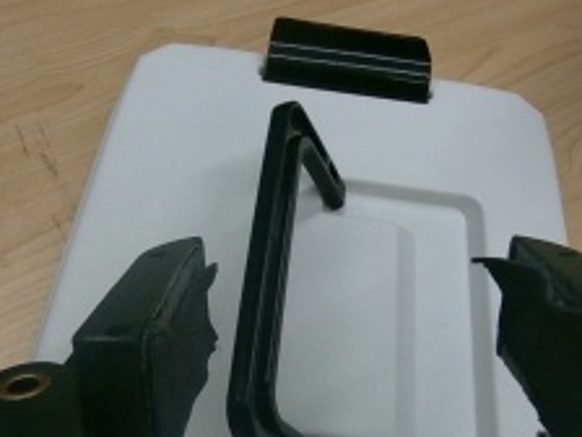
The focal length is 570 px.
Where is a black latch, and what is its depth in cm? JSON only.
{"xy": [349, 58], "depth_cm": 23.1}
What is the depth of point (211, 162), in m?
0.213
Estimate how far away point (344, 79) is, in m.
0.233
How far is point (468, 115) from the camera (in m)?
0.236
